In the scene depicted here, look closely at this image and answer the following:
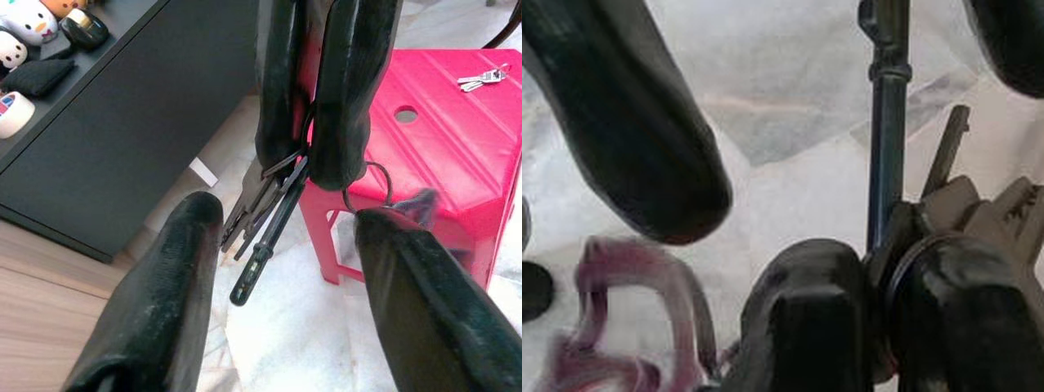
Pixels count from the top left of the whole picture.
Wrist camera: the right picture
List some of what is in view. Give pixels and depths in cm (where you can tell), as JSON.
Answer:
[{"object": "keys", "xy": [887, 167], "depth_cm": 11.6}, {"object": "pink charm", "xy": [622, 363]}]

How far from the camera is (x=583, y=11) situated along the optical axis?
0.09m

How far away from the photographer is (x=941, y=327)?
0.234 ft

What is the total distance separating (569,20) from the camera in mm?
85

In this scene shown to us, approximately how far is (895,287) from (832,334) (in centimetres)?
2.5

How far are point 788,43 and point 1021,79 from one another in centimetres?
81.6

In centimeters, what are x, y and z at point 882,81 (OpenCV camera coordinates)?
(1.8, -2.0, 12.8)

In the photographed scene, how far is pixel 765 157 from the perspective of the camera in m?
0.85

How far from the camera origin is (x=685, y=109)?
9.5 cm

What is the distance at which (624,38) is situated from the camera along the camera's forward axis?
88mm

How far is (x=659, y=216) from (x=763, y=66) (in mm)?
804

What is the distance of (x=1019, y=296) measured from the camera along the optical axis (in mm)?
74

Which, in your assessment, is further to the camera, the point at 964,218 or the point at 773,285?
the point at 964,218

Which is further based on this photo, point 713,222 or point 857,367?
point 713,222

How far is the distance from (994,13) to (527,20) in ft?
0.19

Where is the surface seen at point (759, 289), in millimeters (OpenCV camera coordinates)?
(-3, 11, 85)

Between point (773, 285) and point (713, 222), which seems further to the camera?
point (713, 222)

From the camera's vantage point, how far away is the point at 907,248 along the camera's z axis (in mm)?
104
